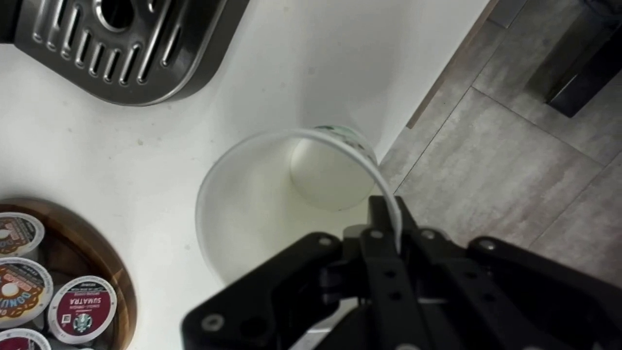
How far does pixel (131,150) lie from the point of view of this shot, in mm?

299 millimetres

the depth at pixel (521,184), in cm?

107.0 centimetres

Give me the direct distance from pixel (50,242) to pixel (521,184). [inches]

45.0 inches

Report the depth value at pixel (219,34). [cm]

23.5 centimetres

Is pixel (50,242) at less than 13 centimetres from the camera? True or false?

False

